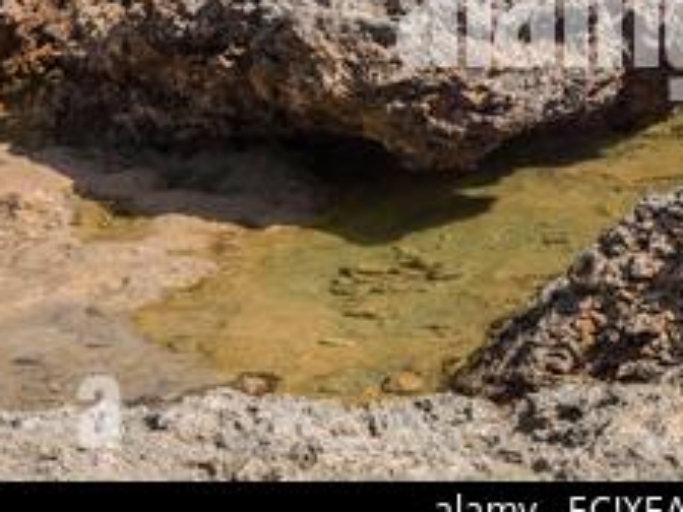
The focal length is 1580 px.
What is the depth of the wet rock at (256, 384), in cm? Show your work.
Edges: (234, 382), (279, 385)
Actual size ≈ 14.7 cm
Size in pixels = √((279 - 234)² + (385 - 382)²) = 45 px
Depth = focal length · actual size / size in pixels = 1580 · 14.7 / 45 = 516.1 cm
